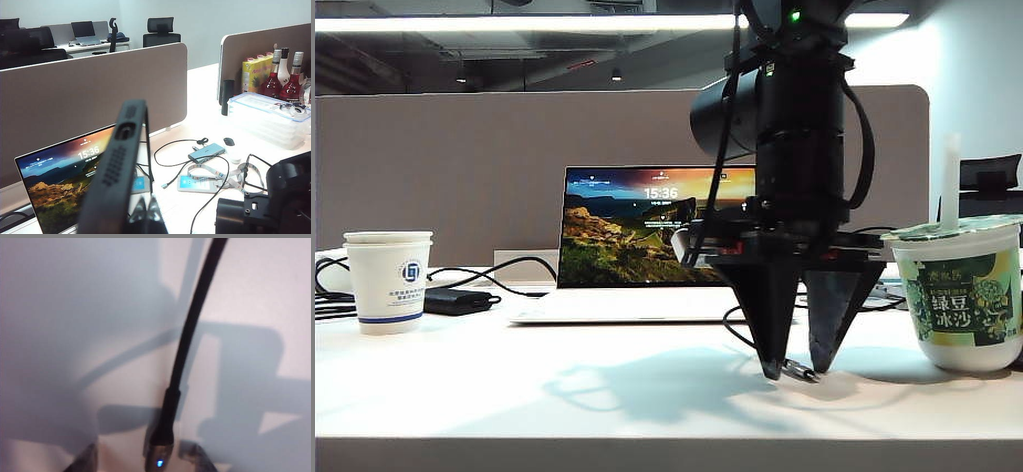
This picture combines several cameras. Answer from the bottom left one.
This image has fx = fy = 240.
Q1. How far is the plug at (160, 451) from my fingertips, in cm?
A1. 0.6 cm

